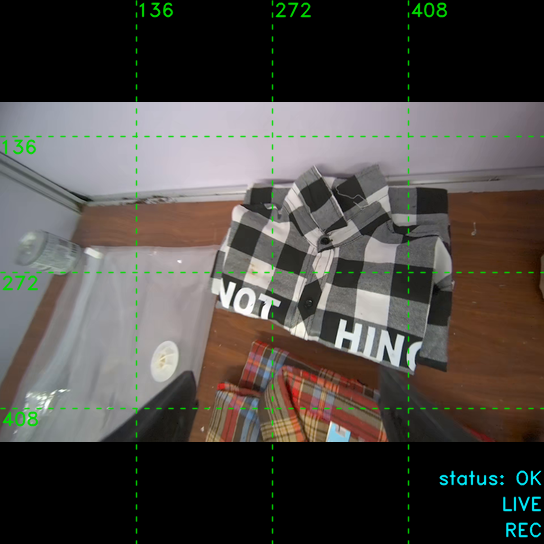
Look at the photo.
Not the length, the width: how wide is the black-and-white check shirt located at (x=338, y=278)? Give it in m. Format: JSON {"answer_m": 0.308}
